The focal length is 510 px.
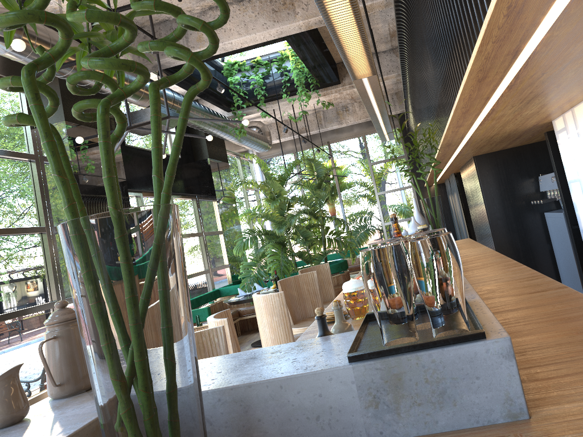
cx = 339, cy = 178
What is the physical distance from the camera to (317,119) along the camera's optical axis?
12.8m

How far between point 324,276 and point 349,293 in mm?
3354

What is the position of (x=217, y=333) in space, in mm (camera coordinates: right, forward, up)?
(-596, 2474, -762)

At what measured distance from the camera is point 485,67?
7.39 feet

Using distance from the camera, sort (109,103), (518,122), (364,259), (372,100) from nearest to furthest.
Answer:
(109,103) → (364,259) → (372,100) → (518,122)

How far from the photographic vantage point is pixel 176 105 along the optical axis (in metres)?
7.04

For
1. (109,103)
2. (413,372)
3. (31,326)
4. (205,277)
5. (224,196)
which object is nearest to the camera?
(109,103)

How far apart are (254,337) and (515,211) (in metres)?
4.61

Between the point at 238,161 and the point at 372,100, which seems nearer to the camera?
the point at 372,100

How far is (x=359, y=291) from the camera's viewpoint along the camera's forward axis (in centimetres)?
225

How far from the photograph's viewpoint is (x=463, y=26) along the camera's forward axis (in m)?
2.39

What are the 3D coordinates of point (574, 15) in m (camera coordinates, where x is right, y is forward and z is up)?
(0.84, 1.80, 0.58)

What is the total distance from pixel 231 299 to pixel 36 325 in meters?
2.85

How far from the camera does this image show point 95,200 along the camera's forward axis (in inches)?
231

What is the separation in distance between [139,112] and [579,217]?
17.4 feet

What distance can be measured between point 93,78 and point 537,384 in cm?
112

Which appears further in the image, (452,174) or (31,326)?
(452,174)

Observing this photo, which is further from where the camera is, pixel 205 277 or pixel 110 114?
pixel 205 277

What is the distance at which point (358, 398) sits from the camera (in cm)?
98

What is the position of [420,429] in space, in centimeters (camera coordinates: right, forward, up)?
(15, 96, -48)

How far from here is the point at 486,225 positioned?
277 inches

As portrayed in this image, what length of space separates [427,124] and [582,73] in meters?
3.76

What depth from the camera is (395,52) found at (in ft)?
30.2
